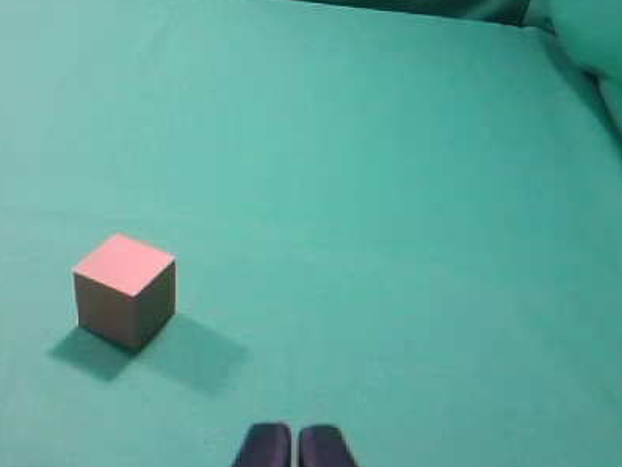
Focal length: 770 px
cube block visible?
Yes.
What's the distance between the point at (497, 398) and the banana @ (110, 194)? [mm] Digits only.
Can't see any banana.
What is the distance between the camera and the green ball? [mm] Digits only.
Can't see any green ball.
